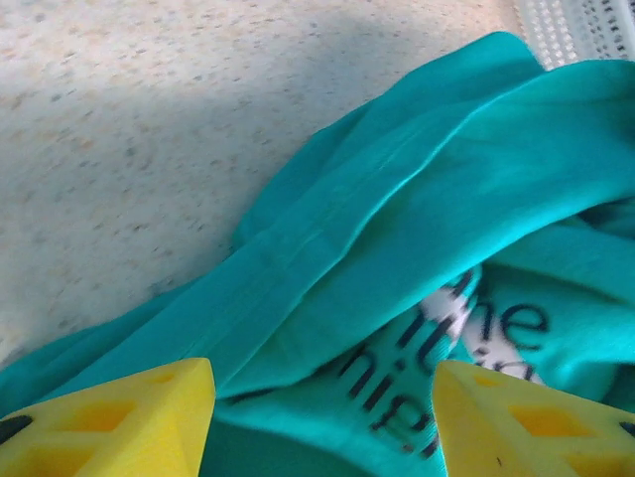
The spot at [498, 442] sits 2.4 inches from the camera.
Measured in 3D, the distance from the spot at [410, 104] to the spot at [499, 220] is 2.7 inches.
The spot at [499, 220] lies at roughly 4.4 inches from the camera.
Of the spot at [472, 327] and the spot at [100, 137], the one nearer the lens is the spot at [472, 327].
Along the camera's viewing axis, the spot at [169, 279] is 7.5 inches out.
